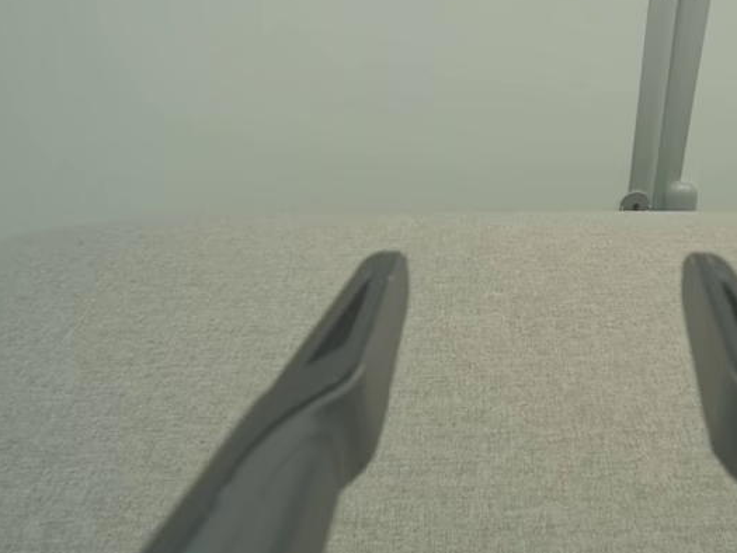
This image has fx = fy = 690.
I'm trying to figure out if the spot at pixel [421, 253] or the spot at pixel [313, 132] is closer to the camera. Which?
The spot at pixel [421, 253]
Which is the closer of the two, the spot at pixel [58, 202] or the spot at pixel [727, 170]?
The spot at pixel [727, 170]
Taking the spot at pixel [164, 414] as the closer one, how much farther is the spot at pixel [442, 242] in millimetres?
108 millimeters
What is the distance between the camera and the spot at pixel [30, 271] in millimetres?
478 millimeters
